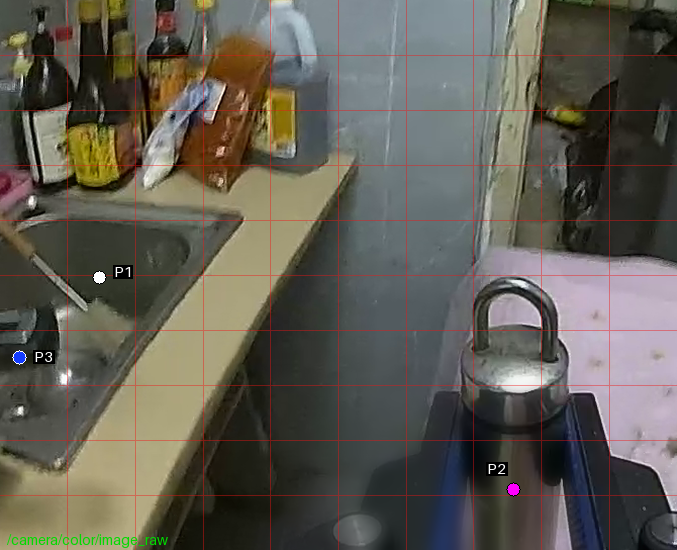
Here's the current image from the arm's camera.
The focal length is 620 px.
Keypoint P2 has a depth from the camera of 0.106 meters.
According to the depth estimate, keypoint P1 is 0.800 meters from the camera.
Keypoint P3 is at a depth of 0.293 meters.
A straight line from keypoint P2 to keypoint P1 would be 0.781 meters long.
